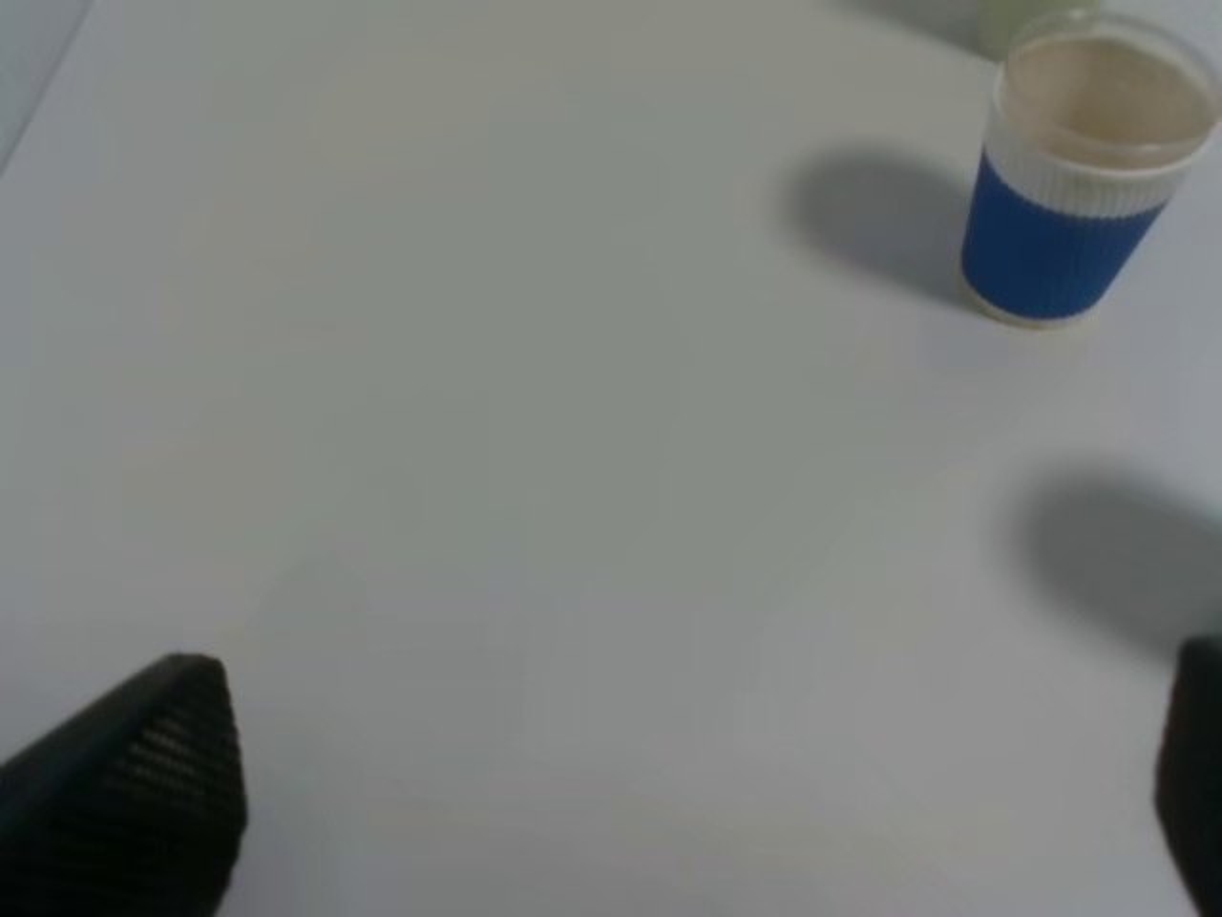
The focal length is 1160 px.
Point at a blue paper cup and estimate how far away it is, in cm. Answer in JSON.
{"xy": [1104, 104], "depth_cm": 43.4}
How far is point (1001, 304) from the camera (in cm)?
49.5
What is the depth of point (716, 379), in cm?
48.1
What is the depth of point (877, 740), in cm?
37.6
